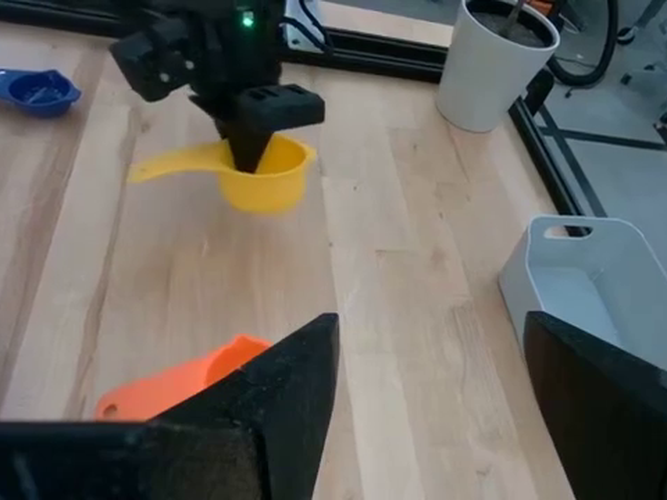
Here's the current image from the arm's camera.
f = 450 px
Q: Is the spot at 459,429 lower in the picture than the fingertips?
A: Yes.
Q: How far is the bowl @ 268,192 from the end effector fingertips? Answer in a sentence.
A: The Euclidean distance from the gripper fingertips to the bowl @ 268,192 is 11.8 inches.
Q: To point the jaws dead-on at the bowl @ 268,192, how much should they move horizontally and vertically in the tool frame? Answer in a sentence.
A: The in-plane displacement from the gripper axis to the bowl @ 268,192 amounts to 4.4 inches left and 1.1 inches down.
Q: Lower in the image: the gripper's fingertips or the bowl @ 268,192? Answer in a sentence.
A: The gripper's fingertips are lower in the image.
